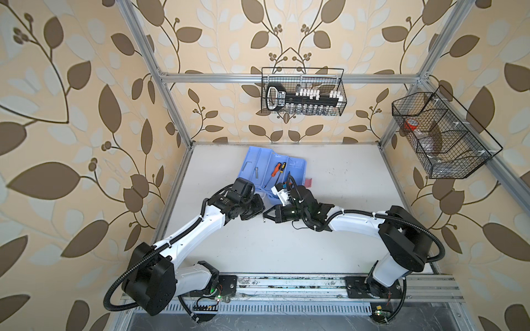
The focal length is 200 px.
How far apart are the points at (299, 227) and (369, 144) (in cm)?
78.6
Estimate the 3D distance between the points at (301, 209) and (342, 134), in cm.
70.9
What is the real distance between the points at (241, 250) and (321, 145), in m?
0.73
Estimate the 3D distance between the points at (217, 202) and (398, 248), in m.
0.47
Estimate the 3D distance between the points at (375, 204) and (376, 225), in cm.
54.6
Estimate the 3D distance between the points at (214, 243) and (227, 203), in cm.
36.5
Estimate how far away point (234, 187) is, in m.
0.65
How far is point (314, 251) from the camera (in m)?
0.84
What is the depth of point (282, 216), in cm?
73.1
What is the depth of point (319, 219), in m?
0.64
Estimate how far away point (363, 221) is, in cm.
52.7
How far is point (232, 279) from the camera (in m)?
0.77
